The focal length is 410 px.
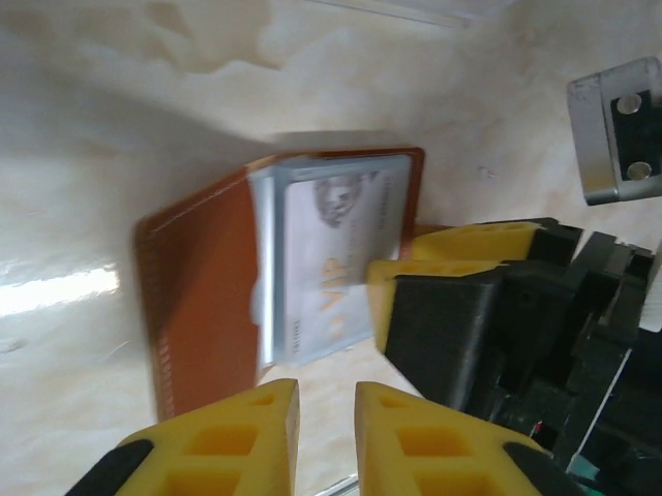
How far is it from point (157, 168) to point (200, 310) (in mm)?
58

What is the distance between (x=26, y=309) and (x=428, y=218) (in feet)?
0.598

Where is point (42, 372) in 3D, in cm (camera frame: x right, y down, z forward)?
(-10.3, 4.4, 14.7)

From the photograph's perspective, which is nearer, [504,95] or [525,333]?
[525,333]

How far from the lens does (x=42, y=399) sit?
0.151 m

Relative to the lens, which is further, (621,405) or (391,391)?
(621,405)

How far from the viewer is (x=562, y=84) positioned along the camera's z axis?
0.233 metres

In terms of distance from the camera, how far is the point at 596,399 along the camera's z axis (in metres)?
0.113

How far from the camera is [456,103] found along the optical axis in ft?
0.648

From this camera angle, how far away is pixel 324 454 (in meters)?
0.263

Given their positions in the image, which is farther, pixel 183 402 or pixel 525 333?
pixel 183 402

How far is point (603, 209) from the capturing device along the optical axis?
32.2 centimetres

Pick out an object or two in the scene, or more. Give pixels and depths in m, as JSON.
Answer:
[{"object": "open card holder", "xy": [198, 300], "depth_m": 0.161}]

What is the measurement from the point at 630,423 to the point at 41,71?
20.7 cm

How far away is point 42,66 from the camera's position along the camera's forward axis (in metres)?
0.113

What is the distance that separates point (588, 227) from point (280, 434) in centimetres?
34.0

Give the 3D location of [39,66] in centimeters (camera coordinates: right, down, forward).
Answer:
(-7.9, -5.2, 11.2)

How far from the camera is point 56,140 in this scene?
0.397ft
